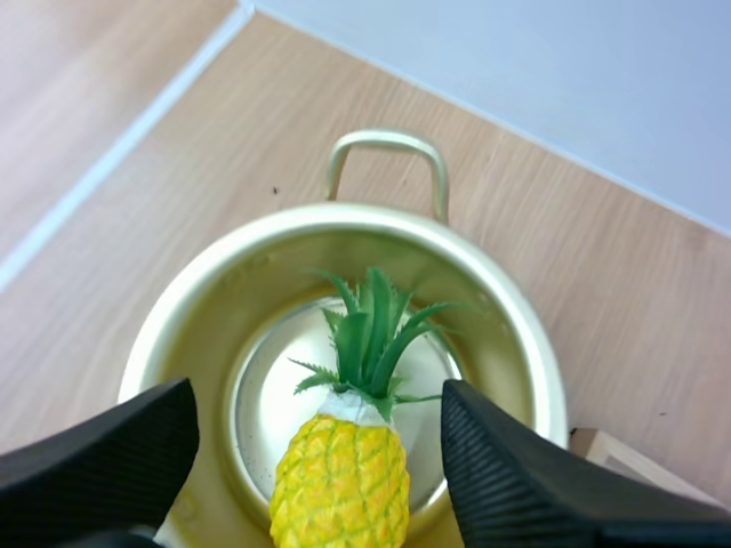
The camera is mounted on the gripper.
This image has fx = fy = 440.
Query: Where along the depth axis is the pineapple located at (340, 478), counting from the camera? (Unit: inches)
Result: Roughly 6.6 in.
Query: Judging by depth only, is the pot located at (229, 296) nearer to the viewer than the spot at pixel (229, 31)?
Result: yes
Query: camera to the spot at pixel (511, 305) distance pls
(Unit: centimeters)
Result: Roughly 17.1 cm.
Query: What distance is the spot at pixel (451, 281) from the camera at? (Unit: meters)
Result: I'd say 0.188 m.
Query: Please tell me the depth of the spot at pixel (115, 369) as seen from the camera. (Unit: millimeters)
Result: Somewhere near 237 mm.
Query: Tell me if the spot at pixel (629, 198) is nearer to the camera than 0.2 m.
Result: no
